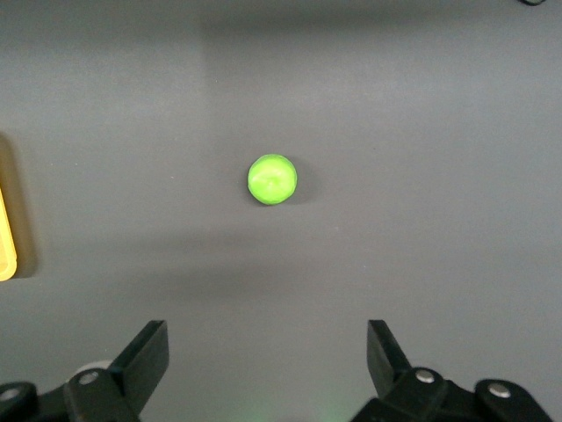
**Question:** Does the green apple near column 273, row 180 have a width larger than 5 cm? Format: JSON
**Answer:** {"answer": true}

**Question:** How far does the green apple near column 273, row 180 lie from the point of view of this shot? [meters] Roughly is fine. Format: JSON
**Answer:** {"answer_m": 0.51}

